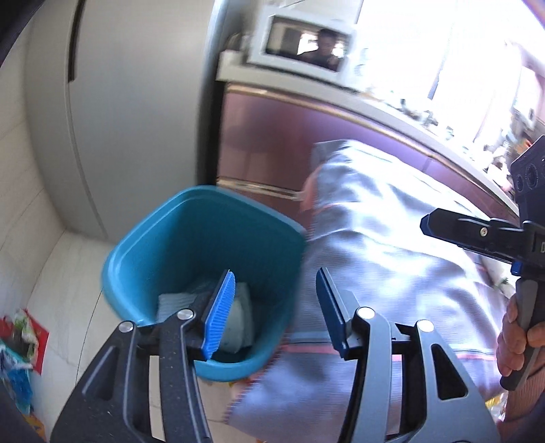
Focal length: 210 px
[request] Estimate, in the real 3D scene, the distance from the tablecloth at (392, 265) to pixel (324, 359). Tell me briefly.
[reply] Straight-line distance, the tablecloth at (392, 265) to pixel (324, 359): 10.0 centimetres.
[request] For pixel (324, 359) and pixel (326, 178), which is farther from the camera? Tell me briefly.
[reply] When pixel (324, 359) and pixel (326, 178) are compared by camera distance, the farther is pixel (326, 178).
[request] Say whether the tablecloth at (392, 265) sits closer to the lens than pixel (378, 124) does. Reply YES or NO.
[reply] YES
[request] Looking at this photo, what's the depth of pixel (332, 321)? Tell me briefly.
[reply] The estimated depth of pixel (332, 321) from the camera is 8.0 centimetres.
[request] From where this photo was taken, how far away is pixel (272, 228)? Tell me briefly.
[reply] The distance between the lens and pixel (272, 228) is 25.7 centimetres.
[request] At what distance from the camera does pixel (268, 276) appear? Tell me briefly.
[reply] The camera is separated from pixel (268, 276) by 29.8 centimetres.
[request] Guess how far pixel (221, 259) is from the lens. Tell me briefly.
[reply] Pixel (221, 259) lies at roughly 31.5 centimetres from the camera.
